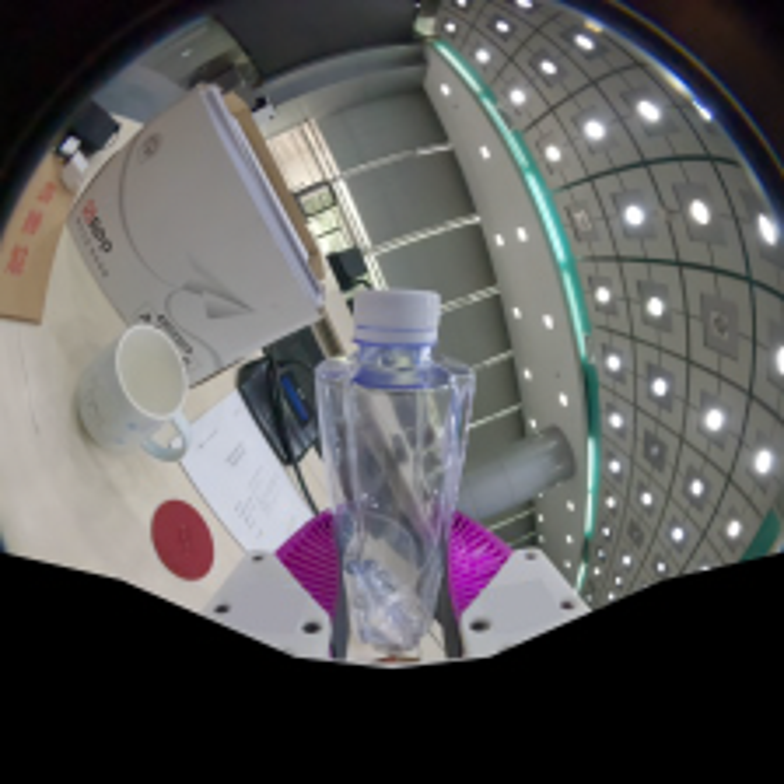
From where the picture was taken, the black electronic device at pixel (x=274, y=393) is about 53 cm away.
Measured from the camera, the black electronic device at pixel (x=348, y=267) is 417 cm away.
